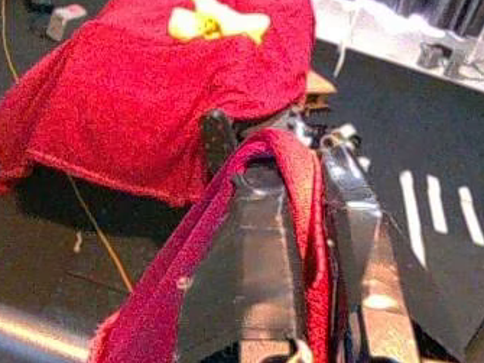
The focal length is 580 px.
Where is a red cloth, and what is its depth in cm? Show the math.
Location: (109, 109)
Endpoints: (20, 79), (300, 97)
Span in the image = sqrt((300 - 20)**2 + (97 - 79)**2) = 281 px
Physical span ~ 63.8 cm
Depth = focal length * physical span / span in the image = 580 * 63.8 / 281 = 131.7 cm
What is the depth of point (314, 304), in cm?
7.7
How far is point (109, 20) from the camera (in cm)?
132.8
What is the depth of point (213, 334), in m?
0.064
